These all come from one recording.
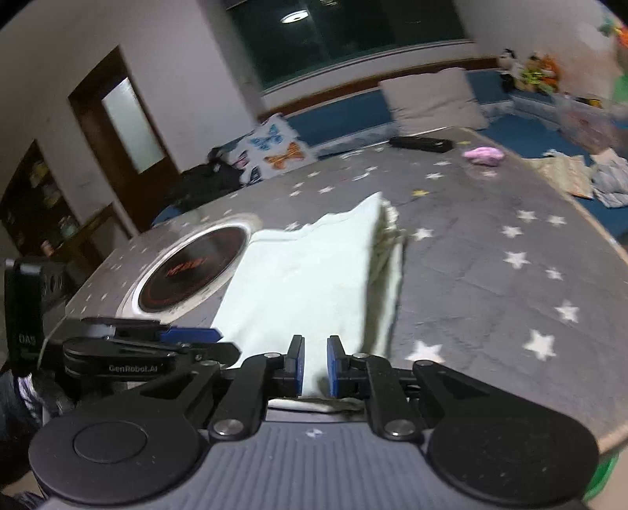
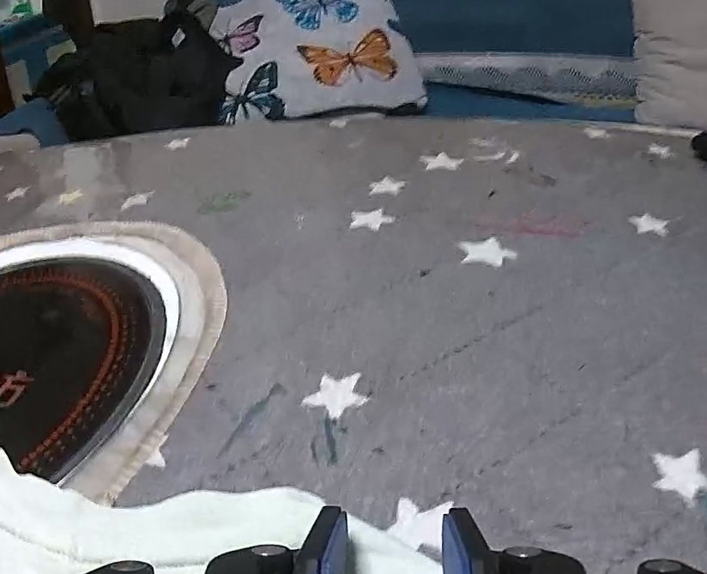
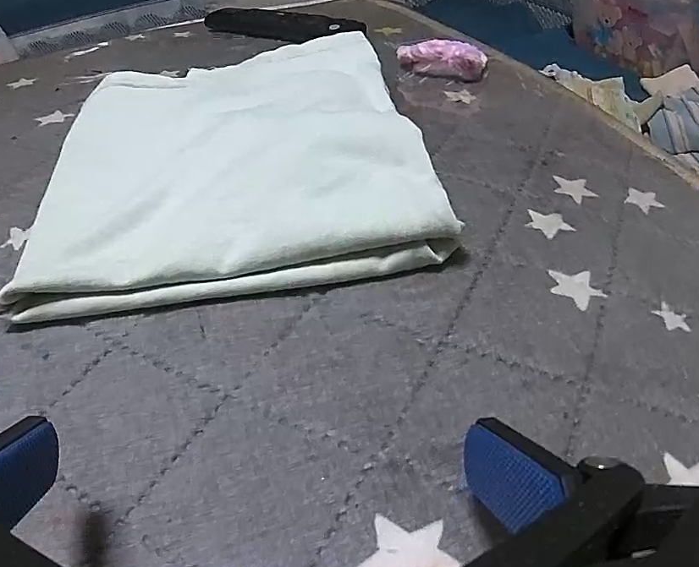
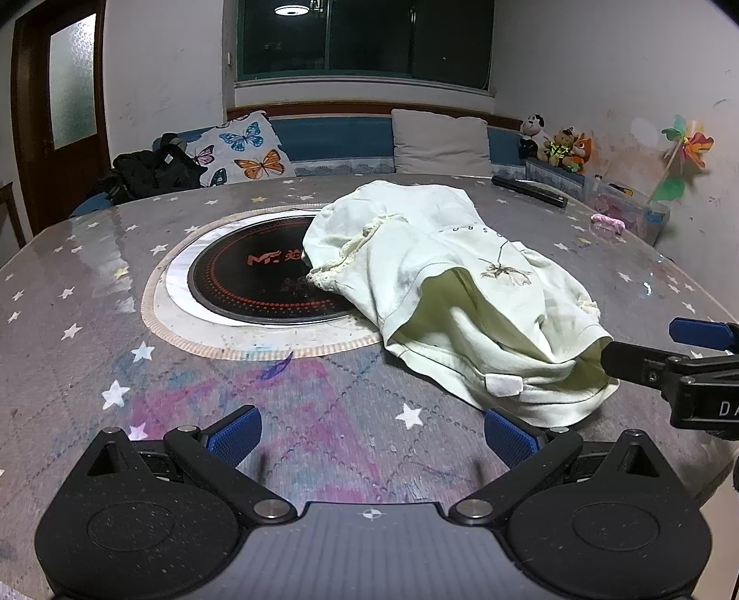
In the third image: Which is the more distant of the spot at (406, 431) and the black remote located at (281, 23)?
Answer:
the black remote located at (281, 23)
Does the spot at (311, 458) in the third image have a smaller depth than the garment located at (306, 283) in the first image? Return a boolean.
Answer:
true
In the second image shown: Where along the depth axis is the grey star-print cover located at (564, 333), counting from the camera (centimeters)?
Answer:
25.2 cm
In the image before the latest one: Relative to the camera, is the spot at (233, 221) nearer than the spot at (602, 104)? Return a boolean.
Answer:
true
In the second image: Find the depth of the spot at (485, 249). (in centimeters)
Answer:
31.6 cm
